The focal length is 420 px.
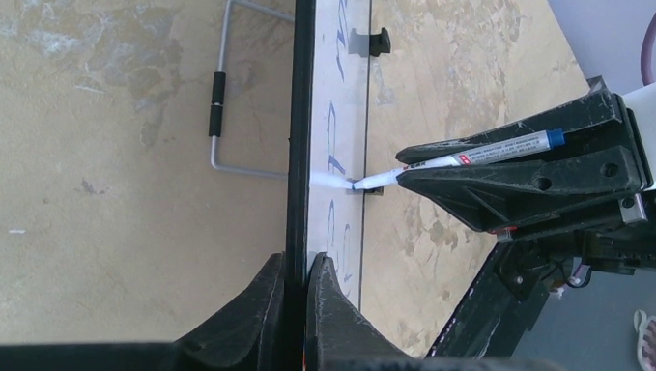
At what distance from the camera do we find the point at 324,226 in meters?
0.15

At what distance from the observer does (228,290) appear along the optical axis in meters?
0.36

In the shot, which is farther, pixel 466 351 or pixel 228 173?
pixel 466 351

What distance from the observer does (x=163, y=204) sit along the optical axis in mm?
332

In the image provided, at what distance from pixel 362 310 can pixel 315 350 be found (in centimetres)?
37.6

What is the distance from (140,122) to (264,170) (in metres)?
0.11

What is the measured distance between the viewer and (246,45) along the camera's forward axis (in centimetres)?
37.6

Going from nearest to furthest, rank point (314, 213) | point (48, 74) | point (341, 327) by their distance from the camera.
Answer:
point (341, 327) → point (314, 213) → point (48, 74)

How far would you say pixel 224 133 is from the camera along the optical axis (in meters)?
0.36

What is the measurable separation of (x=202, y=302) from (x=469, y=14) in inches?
18.38

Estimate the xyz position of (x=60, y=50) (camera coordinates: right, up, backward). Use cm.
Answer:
(-19.7, 9.9, -30.1)

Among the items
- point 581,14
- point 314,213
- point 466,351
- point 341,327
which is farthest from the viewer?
point 581,14

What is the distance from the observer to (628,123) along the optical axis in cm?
23.2

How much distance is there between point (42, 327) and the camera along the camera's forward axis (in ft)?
0.94

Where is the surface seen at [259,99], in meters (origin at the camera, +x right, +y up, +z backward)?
(-0.063, 0.078, -0.380)

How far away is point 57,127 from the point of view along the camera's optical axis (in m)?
0.30

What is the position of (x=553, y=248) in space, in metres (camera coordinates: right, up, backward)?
(0.290, -0.082, -0.535)

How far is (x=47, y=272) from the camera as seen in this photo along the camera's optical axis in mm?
289

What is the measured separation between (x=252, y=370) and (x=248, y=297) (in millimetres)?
41

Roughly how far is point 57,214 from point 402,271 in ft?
1.08

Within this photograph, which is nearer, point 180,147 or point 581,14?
point 180,147

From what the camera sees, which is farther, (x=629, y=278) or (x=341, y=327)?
(x=629, y=278)

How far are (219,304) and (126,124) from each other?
0.17 m
